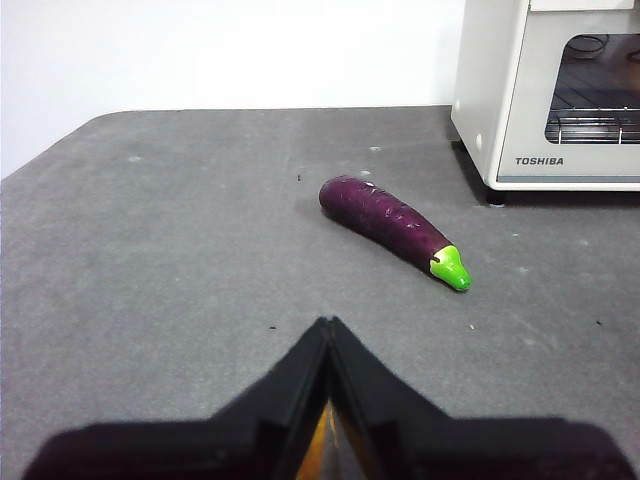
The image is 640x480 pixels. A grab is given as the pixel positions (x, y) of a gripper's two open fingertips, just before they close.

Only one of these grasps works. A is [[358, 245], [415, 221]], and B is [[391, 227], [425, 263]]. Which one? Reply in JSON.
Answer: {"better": "A", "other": "too_narrow"}

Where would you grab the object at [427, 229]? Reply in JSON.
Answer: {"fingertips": [[386, 258], [465, 256]]}

